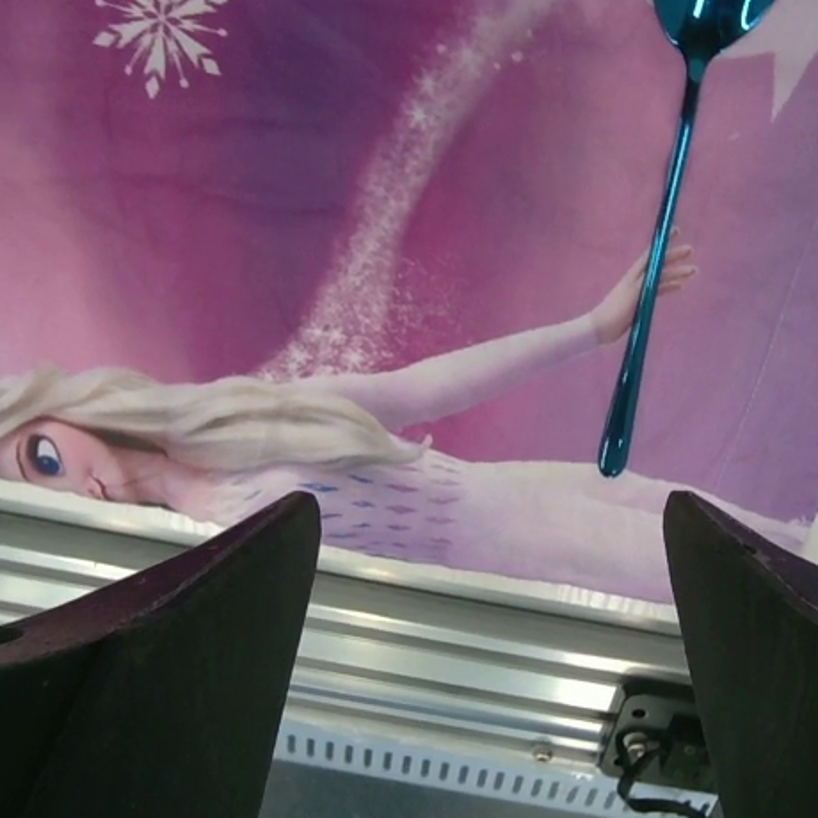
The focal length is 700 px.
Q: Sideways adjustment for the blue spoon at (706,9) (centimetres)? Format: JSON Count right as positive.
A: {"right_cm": 6.3}
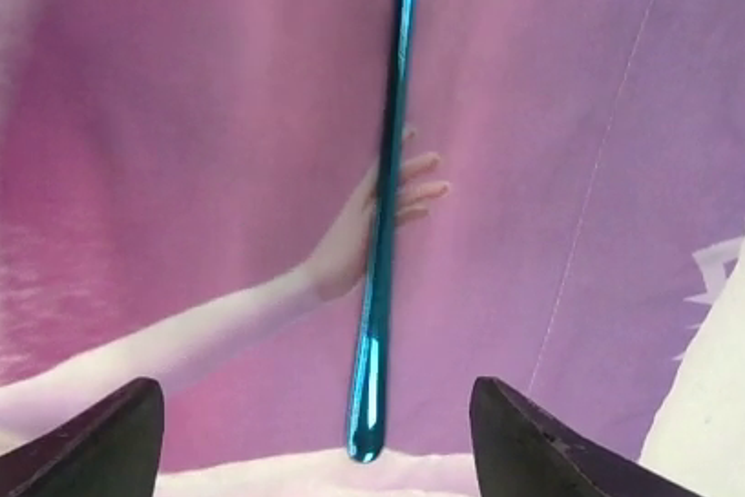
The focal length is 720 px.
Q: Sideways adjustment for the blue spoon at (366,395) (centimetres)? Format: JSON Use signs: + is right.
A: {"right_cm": 1.4}
